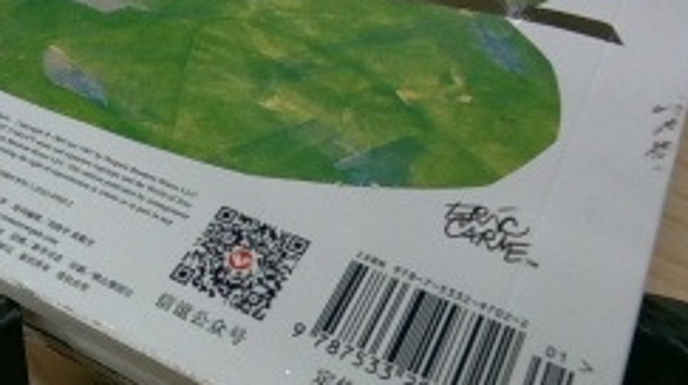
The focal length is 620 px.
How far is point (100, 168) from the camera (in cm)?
8.8
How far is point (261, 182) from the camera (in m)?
0.085
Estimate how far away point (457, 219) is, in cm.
8.1
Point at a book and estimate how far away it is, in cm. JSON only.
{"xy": [295, 157], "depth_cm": 8.7}
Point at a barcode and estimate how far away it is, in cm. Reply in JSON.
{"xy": [445, 343], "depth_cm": 7.2}
